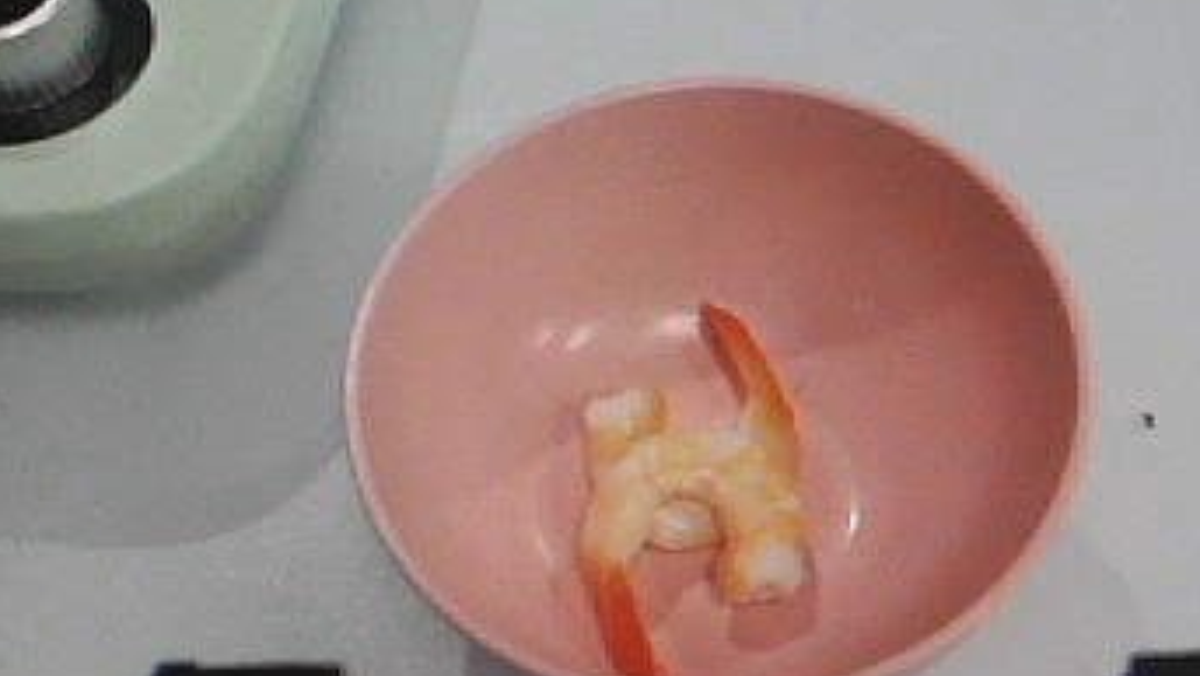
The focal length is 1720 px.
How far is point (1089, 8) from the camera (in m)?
0.440
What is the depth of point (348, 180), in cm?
41.2
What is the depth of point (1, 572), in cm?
35.8
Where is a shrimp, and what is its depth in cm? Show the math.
Location: (697, 485)
Endpoints: (588, 501), (797, 484)
Span in the image = √((797 − 588)² + (501 − 484)²) = 210 px
Physical span ≈ 4.2 cm
Depth = focal length × physical span / span in the image = 1720 × 4.2 / 210 = 34.4 cm
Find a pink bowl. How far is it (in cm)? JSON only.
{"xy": [907, 306], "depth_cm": 35.8}
